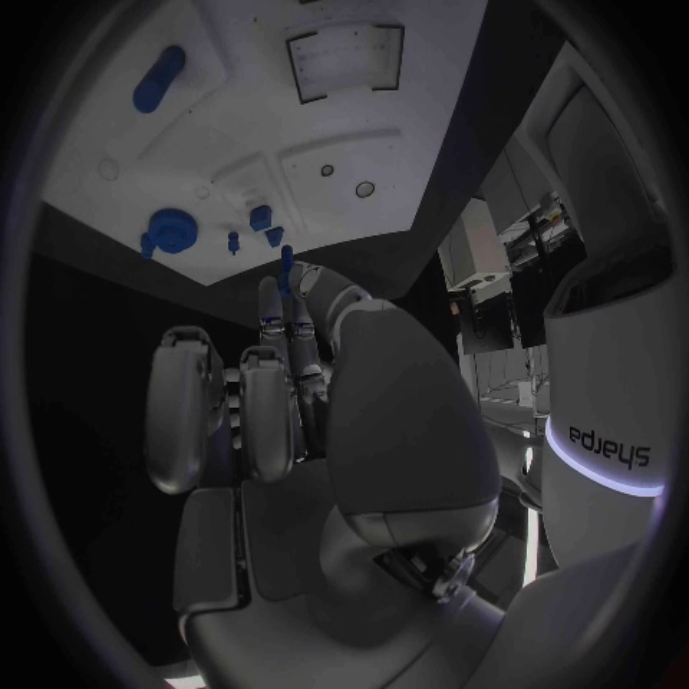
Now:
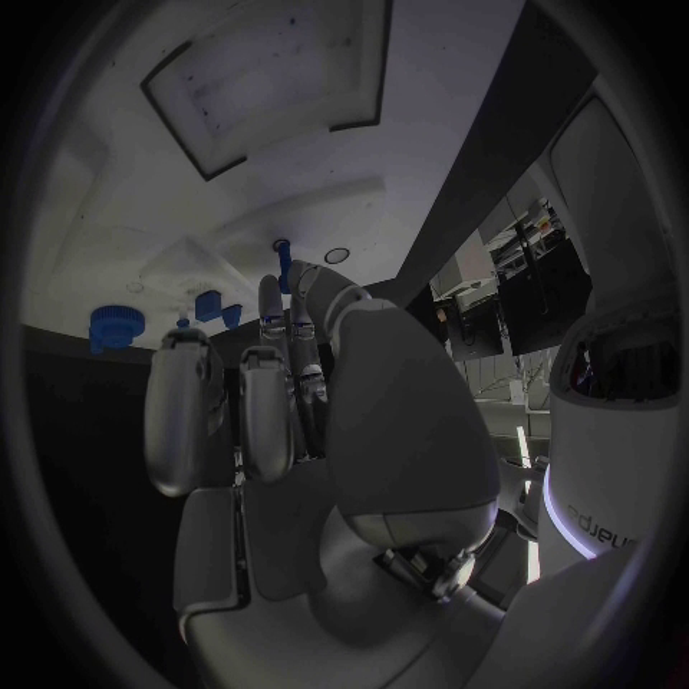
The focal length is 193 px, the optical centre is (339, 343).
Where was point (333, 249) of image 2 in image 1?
[363, 182]
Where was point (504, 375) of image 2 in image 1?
[514, 377]
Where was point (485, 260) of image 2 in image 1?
[499, 252]
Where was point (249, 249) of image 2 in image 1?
[304, 169]
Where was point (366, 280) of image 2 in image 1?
[385, 226]
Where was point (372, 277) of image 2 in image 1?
[391, 224]
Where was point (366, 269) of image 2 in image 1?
[387, 211]
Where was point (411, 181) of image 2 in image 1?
[419, 135]
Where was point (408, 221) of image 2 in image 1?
[419, 170]
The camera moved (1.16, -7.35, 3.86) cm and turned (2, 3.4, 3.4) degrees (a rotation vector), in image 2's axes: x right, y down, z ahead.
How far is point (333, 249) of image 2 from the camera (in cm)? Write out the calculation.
In image 1: (363, 182)
Lens distortion: too large to triangulate
Depth ≈ 15.2 cm
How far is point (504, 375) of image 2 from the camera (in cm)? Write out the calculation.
In image 1: (514, 377)
Lens distortion: too large to triangulate
Depth ≈ 292.0 cm
